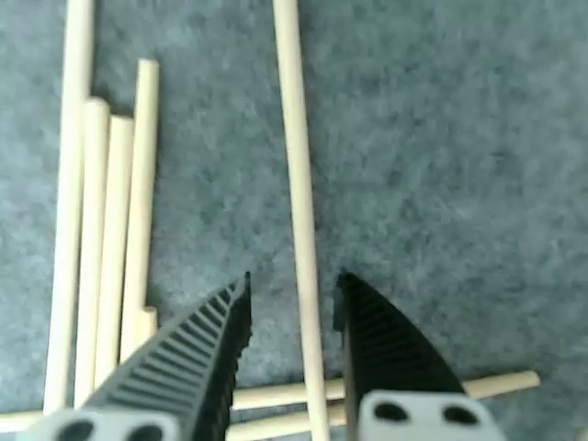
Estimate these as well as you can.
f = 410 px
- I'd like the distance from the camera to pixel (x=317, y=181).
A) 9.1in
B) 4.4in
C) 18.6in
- B
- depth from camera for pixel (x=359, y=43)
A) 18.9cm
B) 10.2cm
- B
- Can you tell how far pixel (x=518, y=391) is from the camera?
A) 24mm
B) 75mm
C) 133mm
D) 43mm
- C
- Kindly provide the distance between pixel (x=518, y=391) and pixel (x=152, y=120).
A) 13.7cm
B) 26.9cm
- A
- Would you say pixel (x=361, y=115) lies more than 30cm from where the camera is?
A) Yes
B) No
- B
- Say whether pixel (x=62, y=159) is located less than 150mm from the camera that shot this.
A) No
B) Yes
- B
